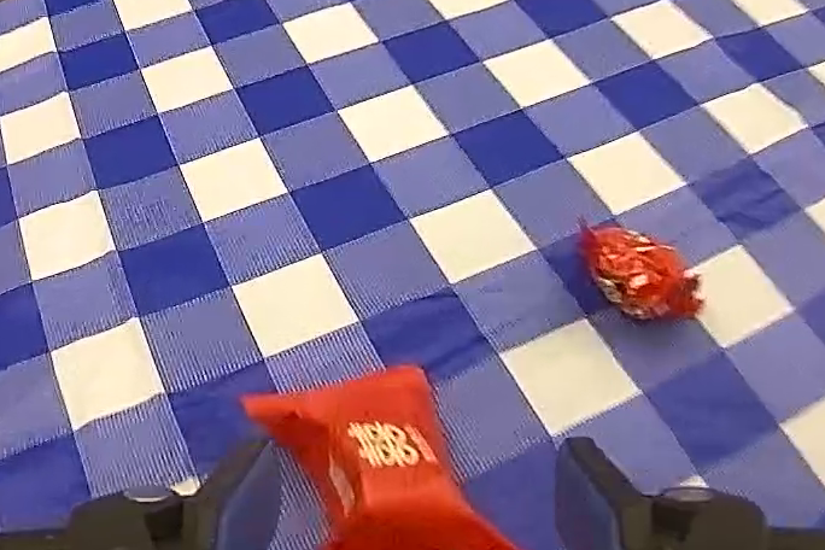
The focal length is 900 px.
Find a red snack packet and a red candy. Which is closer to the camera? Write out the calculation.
Red snack packet: pixel (368, 439), depth ≈ 19.3 cm
Red candy: pixel (643, 275), depth ≈ 23.3 cm
Depths: 19.3 < 23.3
Closer to the camera: red snack packet
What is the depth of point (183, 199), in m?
0.276
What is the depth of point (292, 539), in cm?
20.5
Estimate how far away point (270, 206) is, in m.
0.274
